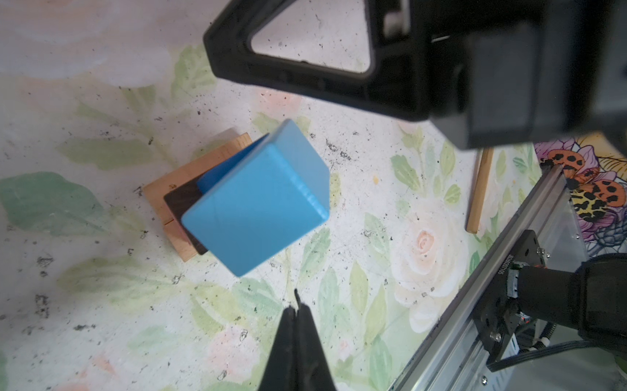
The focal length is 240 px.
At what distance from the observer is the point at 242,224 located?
0.074 meters

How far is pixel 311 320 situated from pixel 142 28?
0.639 feet

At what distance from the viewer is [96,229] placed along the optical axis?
136 millimetres

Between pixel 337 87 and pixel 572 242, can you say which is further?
pixel 572 242

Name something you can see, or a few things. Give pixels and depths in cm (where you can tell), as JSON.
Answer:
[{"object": "dark brown bar", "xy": [180, 199]}, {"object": "blue block", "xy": [259, 199], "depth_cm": 7.1}]

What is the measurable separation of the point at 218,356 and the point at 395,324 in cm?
17.2

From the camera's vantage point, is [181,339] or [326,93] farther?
[181,339]

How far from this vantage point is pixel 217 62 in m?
0.090

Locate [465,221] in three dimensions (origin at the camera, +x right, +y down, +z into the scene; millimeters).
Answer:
(198, 30, 337)

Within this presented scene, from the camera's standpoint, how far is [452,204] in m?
0.323

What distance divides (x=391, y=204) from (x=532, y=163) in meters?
0.368

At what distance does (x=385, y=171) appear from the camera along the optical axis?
263 mm

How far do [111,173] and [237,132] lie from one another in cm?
8.3

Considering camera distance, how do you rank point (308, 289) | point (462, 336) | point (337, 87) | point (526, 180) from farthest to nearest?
point (526, 180)
point (462, 336)
point (308, 289)
point (337, 87)

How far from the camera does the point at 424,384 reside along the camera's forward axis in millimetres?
277

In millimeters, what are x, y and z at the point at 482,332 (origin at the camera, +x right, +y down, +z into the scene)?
(210, 159, 330)

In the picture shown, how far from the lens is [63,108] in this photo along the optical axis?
0.424 feet

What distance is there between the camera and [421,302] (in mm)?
281
